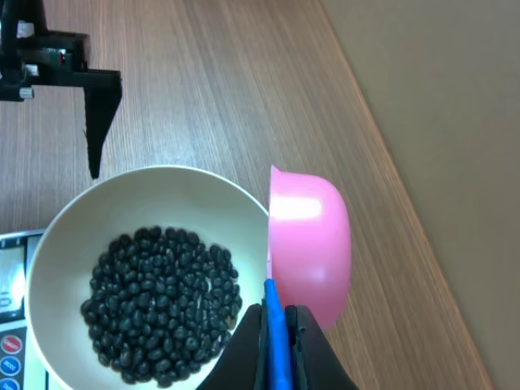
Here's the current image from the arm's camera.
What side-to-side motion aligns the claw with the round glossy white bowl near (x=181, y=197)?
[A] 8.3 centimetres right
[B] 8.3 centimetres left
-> [B]
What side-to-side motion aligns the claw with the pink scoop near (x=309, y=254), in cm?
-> 1.0 centimetres right
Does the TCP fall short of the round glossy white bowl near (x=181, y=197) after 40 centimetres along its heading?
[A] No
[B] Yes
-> [A]
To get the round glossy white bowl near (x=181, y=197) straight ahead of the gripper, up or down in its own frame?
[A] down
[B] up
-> [A]
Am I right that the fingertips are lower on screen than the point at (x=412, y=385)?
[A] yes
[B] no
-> [B]
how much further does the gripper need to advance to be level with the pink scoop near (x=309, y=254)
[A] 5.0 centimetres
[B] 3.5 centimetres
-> [B]
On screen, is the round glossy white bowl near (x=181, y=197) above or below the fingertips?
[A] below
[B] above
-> [B]
